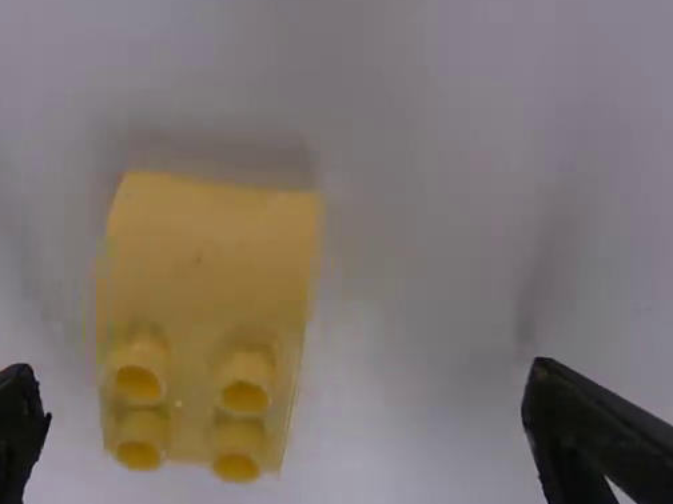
Q: What move in the gripper's own frame would carry the fingertips to the block near (204, 267)?
A: 0.012m to the left, 0.030m up and 0.005m back from the fingertips.
